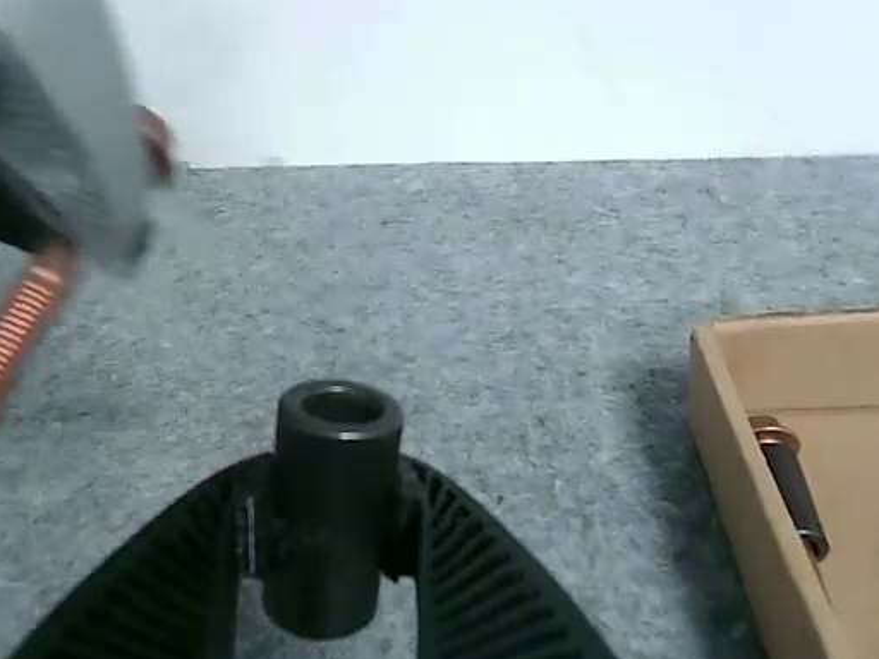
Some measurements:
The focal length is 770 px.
**Tell me the width of the black sleeve @ (339, 500) in the real world. Give it in centimeters.**
around 2.2 centimetres

**What's your best estimate of how long the black sleeve @ (339, 500) is in centimeters?**
around 4.0 centimetres

**Let me check the distance from the black sleeve @ (339, 500) to the held bolt @ (0, 345). Give it in centimeters.**
around 6.3 centimetres

